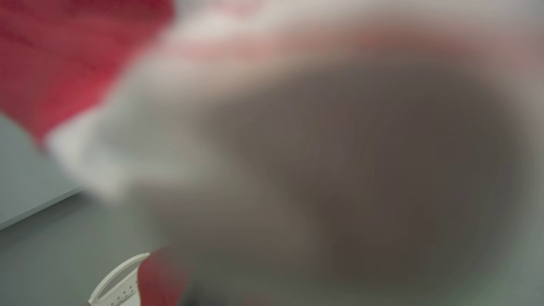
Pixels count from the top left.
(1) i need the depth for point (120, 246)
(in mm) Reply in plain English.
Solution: From where the picture was taken, point (120, 246) is about 597 mm away.
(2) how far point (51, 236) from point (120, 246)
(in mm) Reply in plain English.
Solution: Point (51, 236) and point (120, 246) are 217 mm apart.
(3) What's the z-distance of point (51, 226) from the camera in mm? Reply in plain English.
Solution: The photo places point (51, 226) at a depth of 572 mm.
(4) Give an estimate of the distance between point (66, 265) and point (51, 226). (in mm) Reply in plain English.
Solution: The actual distance between point (66, 265) and point (51, 226) is close to 127 mm.
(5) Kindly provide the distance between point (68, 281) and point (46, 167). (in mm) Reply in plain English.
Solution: Point (68, 281) and point (46, 167) sit about 302 mm from each other.
